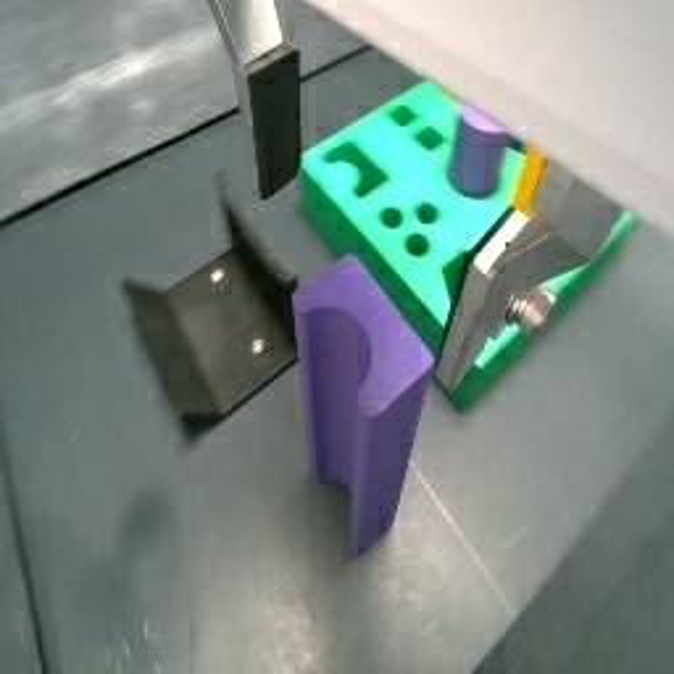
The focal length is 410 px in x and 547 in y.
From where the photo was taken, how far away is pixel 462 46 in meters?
0.070

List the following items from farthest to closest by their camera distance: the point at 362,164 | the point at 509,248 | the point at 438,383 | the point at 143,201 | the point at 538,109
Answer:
the point at 143,201, the point at 362,164, the point at 438,383, the point at 509,248, the point at 538,109

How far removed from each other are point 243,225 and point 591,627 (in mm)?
311

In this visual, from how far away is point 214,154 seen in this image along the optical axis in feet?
1.583

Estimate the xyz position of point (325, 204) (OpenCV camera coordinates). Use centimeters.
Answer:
(-0.4, -9.5, 38.4)

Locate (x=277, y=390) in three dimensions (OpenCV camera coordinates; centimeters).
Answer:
(-4.2, 3.1, 33.8)

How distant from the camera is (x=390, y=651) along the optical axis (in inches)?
9.95

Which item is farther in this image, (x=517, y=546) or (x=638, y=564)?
(x=517, y=546)

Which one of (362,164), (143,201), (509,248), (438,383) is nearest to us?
(509,248)

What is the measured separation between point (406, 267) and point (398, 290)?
16 mm

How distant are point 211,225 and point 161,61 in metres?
0.181

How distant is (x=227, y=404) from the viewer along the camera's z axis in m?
0.325

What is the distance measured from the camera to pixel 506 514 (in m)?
0.290

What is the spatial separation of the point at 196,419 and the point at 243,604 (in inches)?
4.45

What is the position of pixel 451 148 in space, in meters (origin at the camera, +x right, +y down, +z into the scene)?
(0.109, -0.128, 0.368)

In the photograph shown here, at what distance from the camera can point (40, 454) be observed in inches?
12.39

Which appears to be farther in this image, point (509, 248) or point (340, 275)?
point (340, 275)

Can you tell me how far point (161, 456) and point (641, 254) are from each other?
0.463 meters

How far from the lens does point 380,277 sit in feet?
1.154

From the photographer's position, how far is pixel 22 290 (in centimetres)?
39.0

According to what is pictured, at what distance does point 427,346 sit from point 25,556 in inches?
12.27

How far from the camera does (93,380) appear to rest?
34.4 cm

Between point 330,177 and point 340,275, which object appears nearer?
point 340,275
